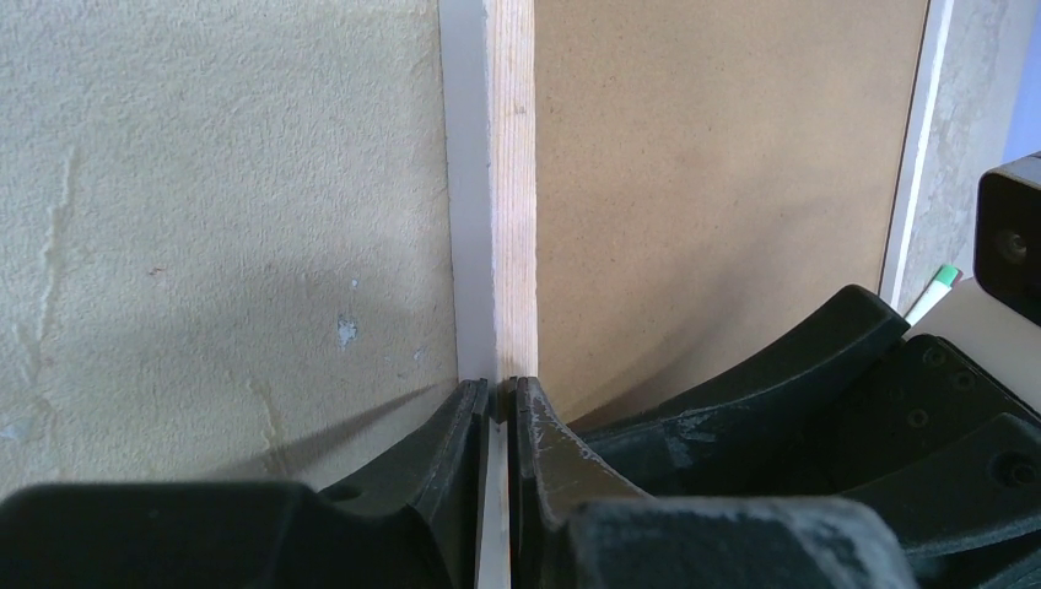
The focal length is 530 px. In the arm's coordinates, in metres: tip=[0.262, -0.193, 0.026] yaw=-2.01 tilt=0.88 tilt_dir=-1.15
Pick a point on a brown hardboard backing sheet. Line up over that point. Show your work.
Brown hardboard backing sheet: at (724, 104)
Spot straight below the gripper: (500, 388)
Offset right in the image ≈ 0.125 m
Offset up in the image ≈ 0.090 m
Image right, in the arm's axes = (cos(yaw), sin(yaw)) = (cos(-2.01), sin(-2.01)) = (-0.425, -0.905)
Image up, in the arm's axes = (-sin(yaw), cos(yaw)) = (0.905, -0.425)
Move = offset right × image right + offset up × image up = 0.125 × (-0.425, -0.905) + 0.090 × (0.905, -0.425) = (0.028, -0.151) m
Target = tip + move = (0.262, -0.193) + (0.028, -0.151) = (0.290, -0.344) m
Length of the move = √(0.028² + (-0.151)²) = 0.154 m
Lined up to begin with (within 0.02 m)? 0.154 ≥ 0.02, so no
